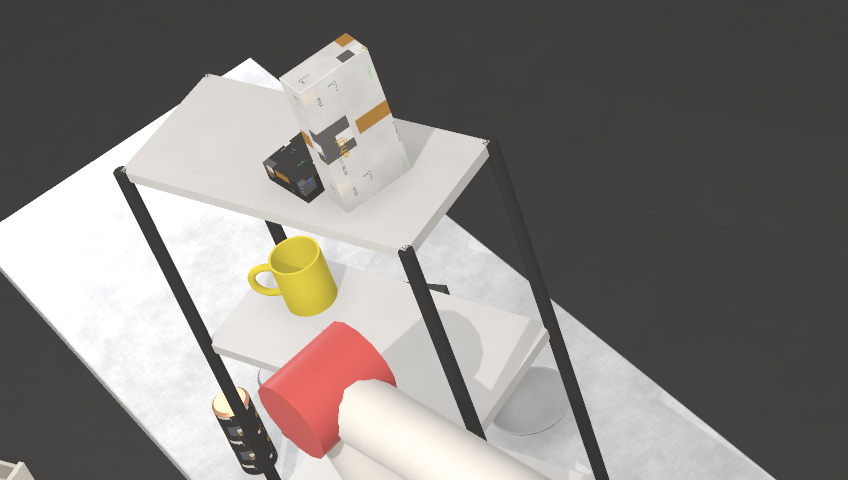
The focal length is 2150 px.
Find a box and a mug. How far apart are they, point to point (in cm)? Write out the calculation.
Box: at (346, 122), depth ≈ 229.2 cm
Mug: at (298, 276), depth ≈ 265.4 cm
Difference across the image ≈ 18.5 cm
Depth difference = 265.4 - 229.2 = 36.2 cm
Total distance = √(difference across the image² + depth difference²) = √(18.5² + 36.2²) = 40.7 cm
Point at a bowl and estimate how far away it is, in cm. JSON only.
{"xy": [534, 403], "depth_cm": 292.9}
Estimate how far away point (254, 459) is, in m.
2.949
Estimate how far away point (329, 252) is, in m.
3.257
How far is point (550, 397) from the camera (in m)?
2.929
